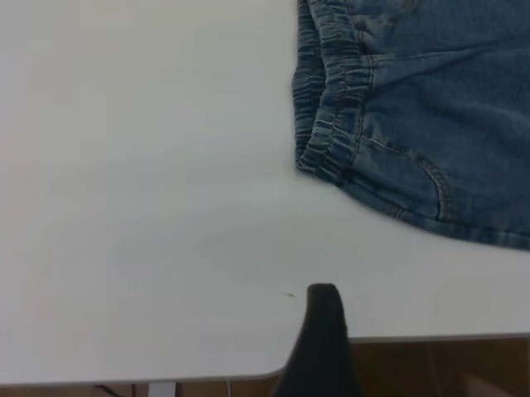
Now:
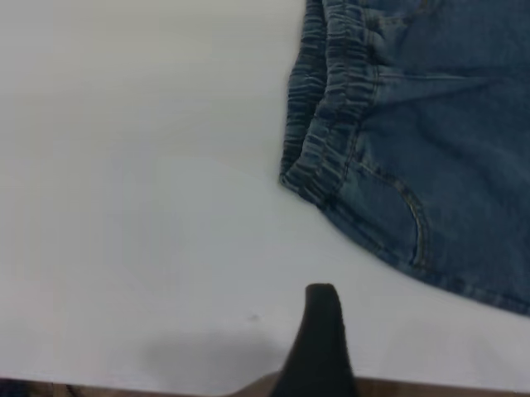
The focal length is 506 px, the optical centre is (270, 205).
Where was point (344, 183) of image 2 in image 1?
[357, 154]
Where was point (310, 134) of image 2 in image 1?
[317, 120]
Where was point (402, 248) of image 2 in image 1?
[426, 206]
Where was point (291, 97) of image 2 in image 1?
[296, 96]
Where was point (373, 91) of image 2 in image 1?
[370, 74]
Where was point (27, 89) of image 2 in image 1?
[64, 124]
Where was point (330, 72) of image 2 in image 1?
[327, 66]
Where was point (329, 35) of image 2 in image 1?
[322, 40]
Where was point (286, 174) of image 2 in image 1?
[301, 157]
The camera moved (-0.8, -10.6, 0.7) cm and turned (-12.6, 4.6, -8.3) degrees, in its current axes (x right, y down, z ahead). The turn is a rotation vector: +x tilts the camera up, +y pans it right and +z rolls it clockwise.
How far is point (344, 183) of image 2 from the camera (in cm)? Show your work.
Match in image 1: (357, 154)
Lens distortion: small
Without the rotation = (357, 154) rotated by (12.6, -4.6, 8.3) degrees = (333, 50)
Disparity in y = 50 − 183 = -133 px
Pixels from centre = 50 − 205 = -155 px
Depth = (focal length × move down − pixels from centre × move ahead) ÷ disparity = (506 × (-10.6) − (-155) × 0.7) ÷ (-133) = (-5363.6 − (-108.5)) ÷ (-133) = -5255.1 ÷ (-133) = 39.5 cm
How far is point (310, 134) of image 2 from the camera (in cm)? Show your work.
Match in image 1: (317, 120)
Lens distortion: small
Without the rotation = (317, 120) rotated by (12.6, -4.6, 8.3) degrees = (299, 6)
Disparity in y = 6 − 134 = -128 px
Pixels from centre = 6 − 205 = -199 px
Depth = (focal length × move down − pixels from centre × move ahead) ÷ disparity = (506 × (-10.6) − (-199) × 0.7) ÷ (-128) = (-5363.6 − (-139.3)) ÷ (-128) = -5224.3 ÷ (-128) = 40.8 cm
